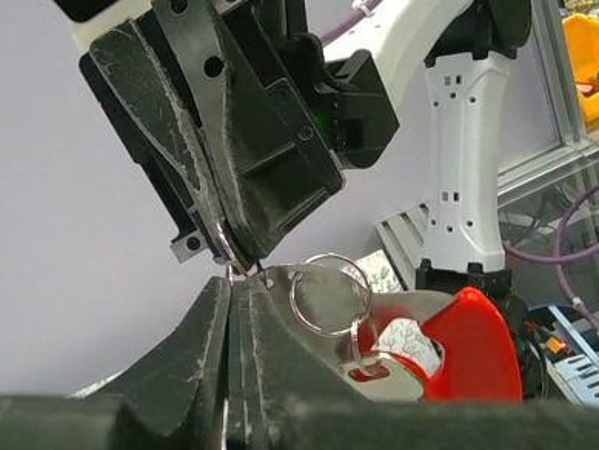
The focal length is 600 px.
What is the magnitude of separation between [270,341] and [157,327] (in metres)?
0.874

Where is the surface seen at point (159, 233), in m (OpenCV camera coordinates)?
(-0.203, 0.012, 0.850)

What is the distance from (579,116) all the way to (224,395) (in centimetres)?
87.5

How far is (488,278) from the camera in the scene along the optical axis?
538 millimetres

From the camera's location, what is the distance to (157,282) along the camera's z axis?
891 mm

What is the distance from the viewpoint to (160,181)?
0.248m

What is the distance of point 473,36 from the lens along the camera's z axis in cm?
52.8

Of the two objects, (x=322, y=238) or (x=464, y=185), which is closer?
(x=464, y=185)

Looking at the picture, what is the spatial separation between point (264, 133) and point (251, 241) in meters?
0.074

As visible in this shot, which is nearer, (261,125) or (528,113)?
(261,125)

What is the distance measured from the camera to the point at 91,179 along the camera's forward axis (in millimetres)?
788

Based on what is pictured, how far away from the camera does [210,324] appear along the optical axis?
107 millimetres

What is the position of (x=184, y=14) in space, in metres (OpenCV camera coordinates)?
(-0.043, -0.077, 0.216)

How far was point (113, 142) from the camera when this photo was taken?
768mm

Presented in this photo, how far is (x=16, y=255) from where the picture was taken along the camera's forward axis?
0.825 m

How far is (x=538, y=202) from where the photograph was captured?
823 mm

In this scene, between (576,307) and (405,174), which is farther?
(405,174)

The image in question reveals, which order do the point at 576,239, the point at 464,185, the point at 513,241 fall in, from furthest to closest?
the point at 513,241, the point at 576,239, the point at 464,185

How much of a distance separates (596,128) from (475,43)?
42.7 centimetres

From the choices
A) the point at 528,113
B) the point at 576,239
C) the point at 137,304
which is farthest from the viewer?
the point at 137,304

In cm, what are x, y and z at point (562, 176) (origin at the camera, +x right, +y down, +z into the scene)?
(35.3, -6.6, 83.9)

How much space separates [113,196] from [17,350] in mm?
320

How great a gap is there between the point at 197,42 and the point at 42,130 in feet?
1.997
